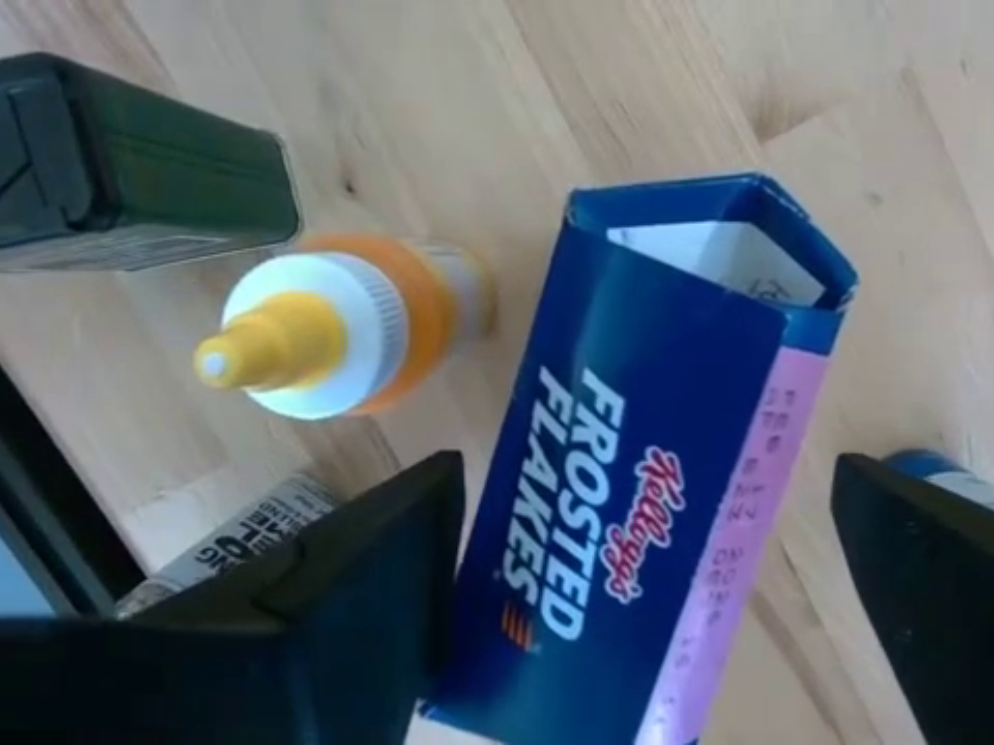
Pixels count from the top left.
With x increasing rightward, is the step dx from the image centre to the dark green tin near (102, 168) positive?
no
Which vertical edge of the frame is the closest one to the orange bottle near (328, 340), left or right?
left
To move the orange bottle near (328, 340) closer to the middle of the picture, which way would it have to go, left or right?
right
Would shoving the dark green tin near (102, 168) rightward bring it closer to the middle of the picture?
yes
